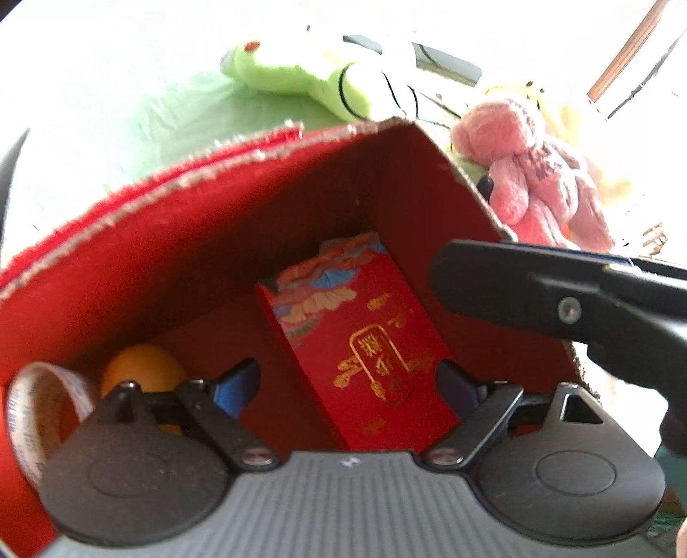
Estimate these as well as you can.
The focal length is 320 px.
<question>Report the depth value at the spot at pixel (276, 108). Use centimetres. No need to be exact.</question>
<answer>29 cm.</answer>
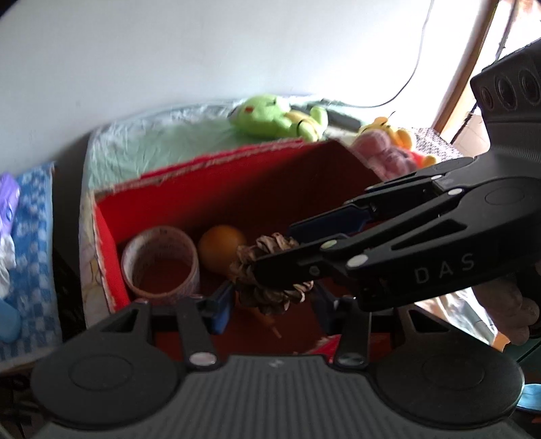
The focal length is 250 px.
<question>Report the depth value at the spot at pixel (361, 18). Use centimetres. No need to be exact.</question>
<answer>55 cm.</answer>
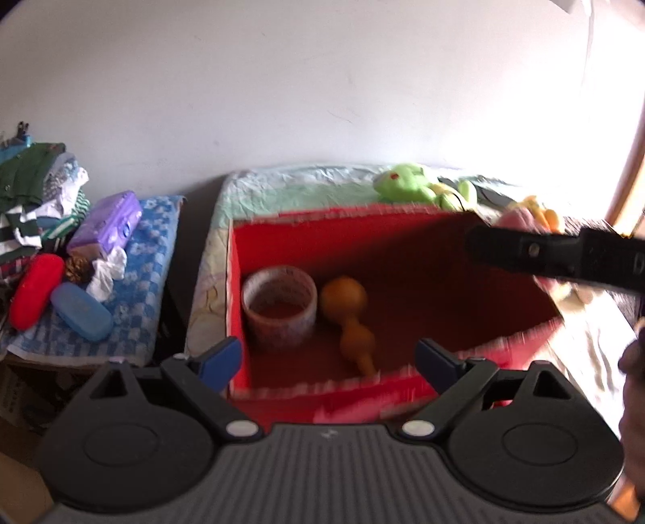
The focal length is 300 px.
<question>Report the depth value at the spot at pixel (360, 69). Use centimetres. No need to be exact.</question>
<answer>55 cm.</answer>
